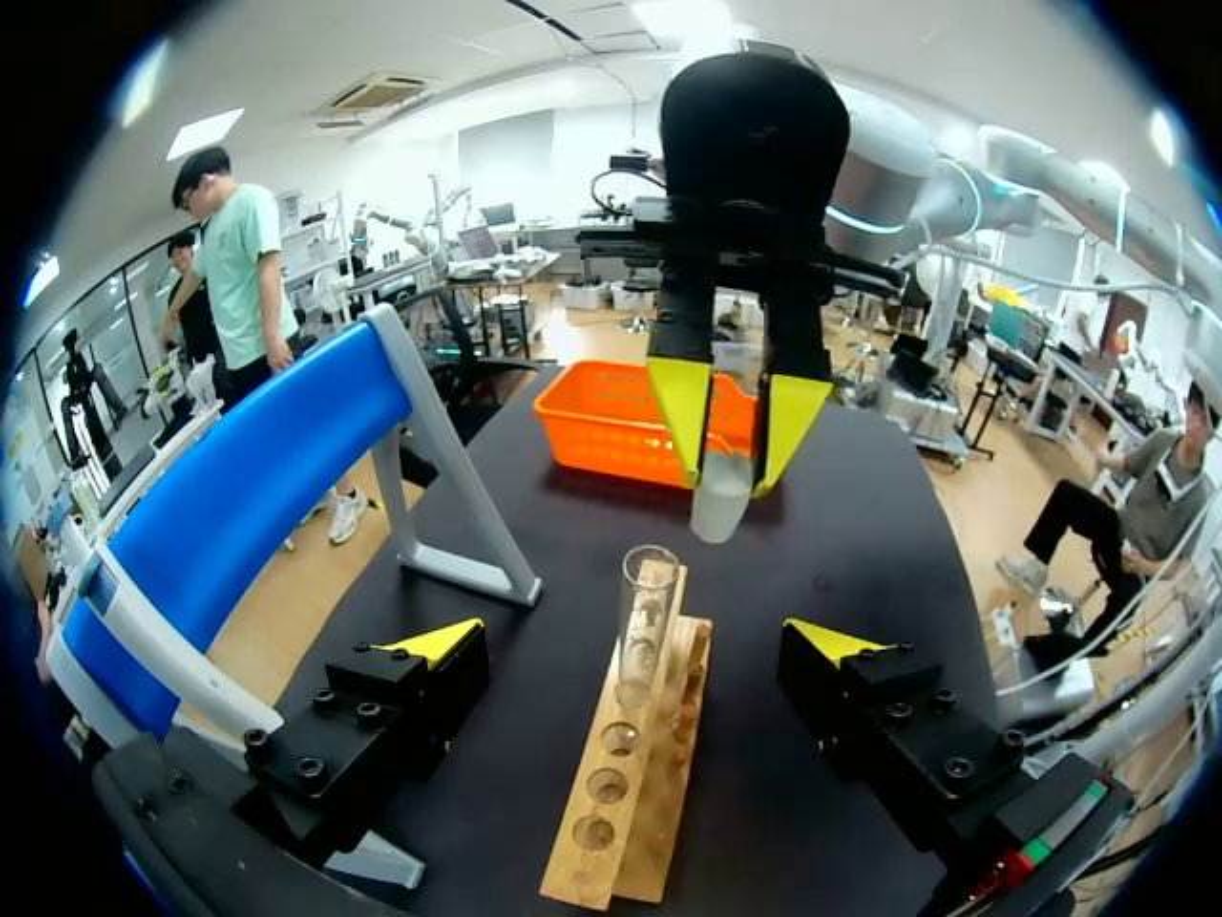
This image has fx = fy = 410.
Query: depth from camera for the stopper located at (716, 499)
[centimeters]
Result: 12.1 cm
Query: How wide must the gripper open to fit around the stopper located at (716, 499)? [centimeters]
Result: 1.7 cm
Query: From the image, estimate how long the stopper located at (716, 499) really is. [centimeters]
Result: 3.0 cm
